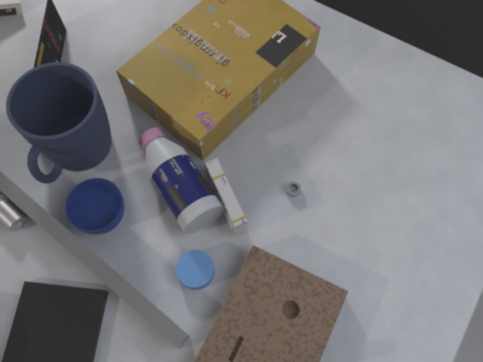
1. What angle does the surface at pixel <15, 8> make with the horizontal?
~90°.
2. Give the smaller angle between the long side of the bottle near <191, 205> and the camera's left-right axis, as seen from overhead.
~57°.
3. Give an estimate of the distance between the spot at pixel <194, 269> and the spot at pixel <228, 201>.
~3.1 inches.
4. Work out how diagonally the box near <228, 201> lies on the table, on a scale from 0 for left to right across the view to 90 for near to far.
~66°.
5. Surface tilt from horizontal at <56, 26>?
~90°.
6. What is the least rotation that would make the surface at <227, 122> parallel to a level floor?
~90°.
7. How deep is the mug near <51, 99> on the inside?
~3.5 inches.
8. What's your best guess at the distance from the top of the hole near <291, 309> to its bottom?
~0.4 inches.
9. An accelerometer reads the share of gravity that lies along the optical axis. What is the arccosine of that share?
~23°.
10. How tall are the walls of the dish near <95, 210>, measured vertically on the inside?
~0.8 inches.
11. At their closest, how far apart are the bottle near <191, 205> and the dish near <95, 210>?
~1.4 inches.
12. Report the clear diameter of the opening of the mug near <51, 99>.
~3.3 inches.
